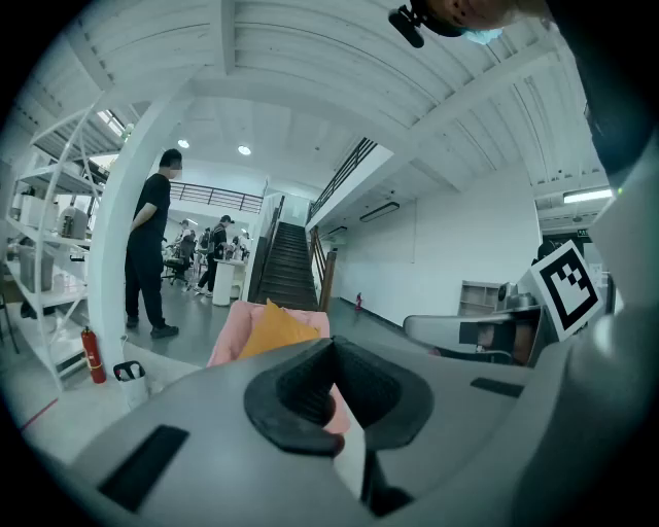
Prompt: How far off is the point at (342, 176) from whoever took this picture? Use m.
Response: ~3.623 meters

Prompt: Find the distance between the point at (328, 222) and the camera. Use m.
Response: ~5.090 meters

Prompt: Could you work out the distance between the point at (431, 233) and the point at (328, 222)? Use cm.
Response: ~335.4 centimeters

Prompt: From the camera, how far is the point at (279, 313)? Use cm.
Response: ~83.0 centimeters

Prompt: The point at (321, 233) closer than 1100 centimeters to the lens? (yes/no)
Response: yes

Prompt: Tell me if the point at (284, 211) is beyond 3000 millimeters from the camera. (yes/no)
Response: yes

